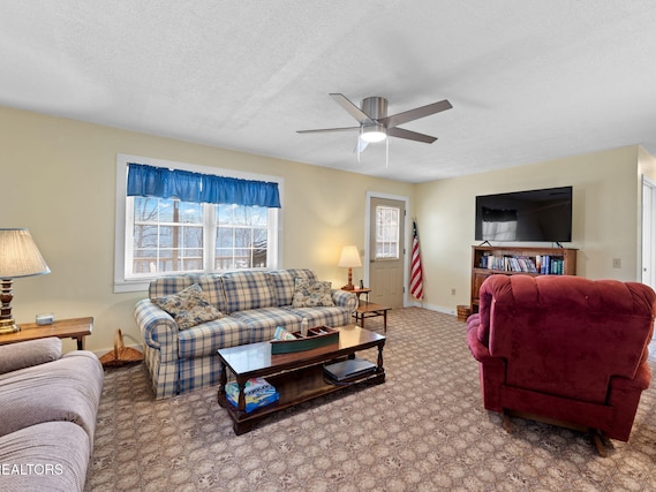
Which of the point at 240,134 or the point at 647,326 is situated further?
the point at 240,134

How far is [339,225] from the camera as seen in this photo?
5.20 m

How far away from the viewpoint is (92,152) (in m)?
3.24

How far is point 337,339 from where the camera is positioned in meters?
2.70

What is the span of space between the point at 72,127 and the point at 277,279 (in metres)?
2.63

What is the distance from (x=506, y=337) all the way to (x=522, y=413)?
64 centimetres

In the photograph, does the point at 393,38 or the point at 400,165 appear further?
the point at 400,165

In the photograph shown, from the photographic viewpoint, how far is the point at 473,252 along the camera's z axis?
4932 millimetres

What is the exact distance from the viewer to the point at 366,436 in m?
2.08

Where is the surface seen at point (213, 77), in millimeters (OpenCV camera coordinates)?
(-836, -1230, 2320)

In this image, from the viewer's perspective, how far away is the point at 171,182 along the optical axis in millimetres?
3640

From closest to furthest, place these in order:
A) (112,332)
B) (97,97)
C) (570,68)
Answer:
1. (570,68)
2. (97,97)
3. (112,332)

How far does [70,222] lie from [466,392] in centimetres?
403

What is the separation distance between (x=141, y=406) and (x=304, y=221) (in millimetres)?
3051

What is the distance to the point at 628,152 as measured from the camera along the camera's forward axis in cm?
376

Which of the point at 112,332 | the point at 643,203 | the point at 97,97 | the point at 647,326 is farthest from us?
the point at 643,203

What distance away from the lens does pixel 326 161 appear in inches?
185

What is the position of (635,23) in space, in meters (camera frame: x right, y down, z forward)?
(1.64, -1.19, 1.70)

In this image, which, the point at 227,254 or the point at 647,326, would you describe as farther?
the point at 227,254

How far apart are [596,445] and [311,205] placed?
3941 mm

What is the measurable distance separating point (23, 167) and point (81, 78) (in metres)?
1.27

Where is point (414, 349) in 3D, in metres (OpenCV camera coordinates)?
(1.01, 1.21, 3.71)

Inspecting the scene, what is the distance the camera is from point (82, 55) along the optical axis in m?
2.05
